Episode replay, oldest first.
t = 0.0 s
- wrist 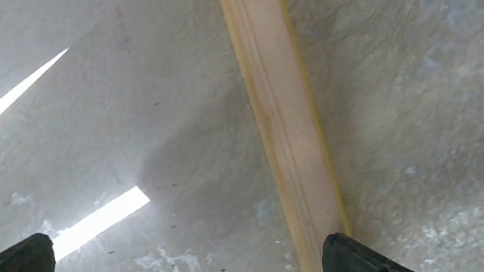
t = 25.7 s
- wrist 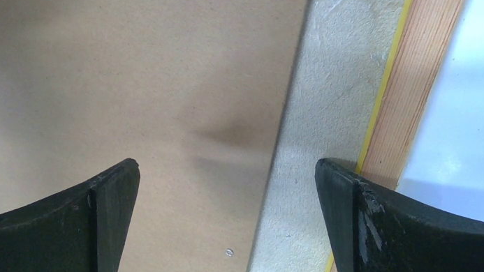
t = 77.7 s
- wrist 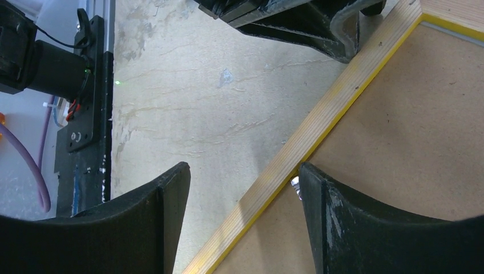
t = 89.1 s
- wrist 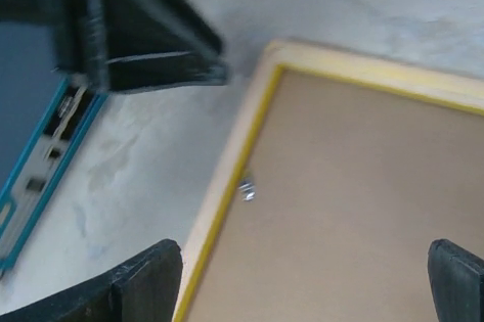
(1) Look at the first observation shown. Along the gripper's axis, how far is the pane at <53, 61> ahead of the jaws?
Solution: 7.6 centimetres
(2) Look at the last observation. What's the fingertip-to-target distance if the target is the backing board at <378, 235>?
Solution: 11.0 centimetres
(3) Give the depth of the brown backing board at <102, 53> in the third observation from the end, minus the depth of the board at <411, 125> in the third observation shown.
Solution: 5.3 centimetres
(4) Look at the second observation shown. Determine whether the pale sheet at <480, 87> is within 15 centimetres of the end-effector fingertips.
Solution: yes
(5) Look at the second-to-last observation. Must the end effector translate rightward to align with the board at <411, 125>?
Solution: yes
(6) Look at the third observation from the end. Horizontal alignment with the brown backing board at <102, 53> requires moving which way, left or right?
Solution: left
